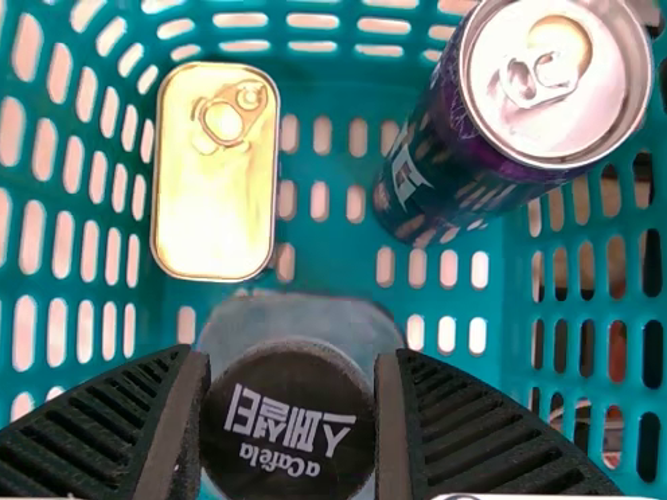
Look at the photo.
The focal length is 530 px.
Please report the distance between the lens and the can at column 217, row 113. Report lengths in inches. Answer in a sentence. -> The camera sees the can at column 217, row 113 at a depth of 9.5 inches.
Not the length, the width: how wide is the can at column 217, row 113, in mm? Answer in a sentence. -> The breadth of the can at column 217, row 113 is about 55 millimetres.
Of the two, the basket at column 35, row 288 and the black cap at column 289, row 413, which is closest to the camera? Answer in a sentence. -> Looking at the basket at column 35, row 288 and the black cap at column 289, row 413, what sits nearer the lens is the black cap.
